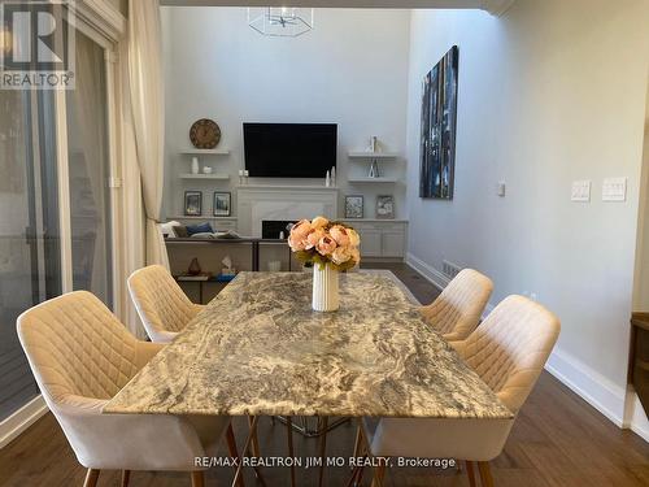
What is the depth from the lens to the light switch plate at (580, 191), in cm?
264.4
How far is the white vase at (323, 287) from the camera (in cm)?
170.8
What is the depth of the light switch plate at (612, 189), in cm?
232.6
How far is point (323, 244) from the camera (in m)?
1.68
